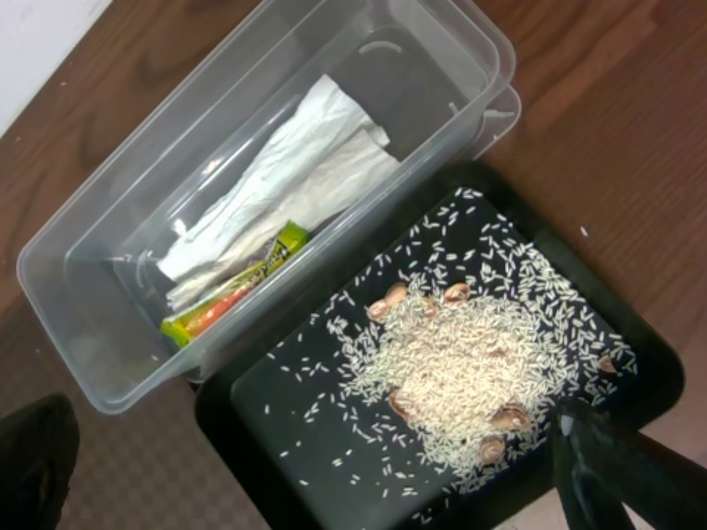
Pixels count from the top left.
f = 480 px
**So how far away from us is the spot at pixel (121, 100) in this picture?
(A) 884 mm
(B) 408 mm**
B

**Guess how far the spot at pixel (150, 264) is from the lens.
(A) 384 mm
(B) 908 mm
(C) 590 mm
(D) 1395 mm**
A

**Estimate how far the spot at pixel (150, 264) lies from the spot at pixel (349, 435) in the physical scene.
(A) 528 mm
(B) 836 mm
(C) 210 mm
(D) 333 mm**
C

**Identify whichever of the spot at pixel (634, 108) and the spot at pixel (669, 479) lies farther from the camera.
(A) the spot at pixel (634, 108)
(B) the spot at pixel (669, 479)**
A

**Judging from the image, how far is the spot at pixel (669, 479) from the spot at pixel (286, 368)?
(A) 85 mm
(B) 314 mm
(C) 163 mm
(D) 44 mm**
B

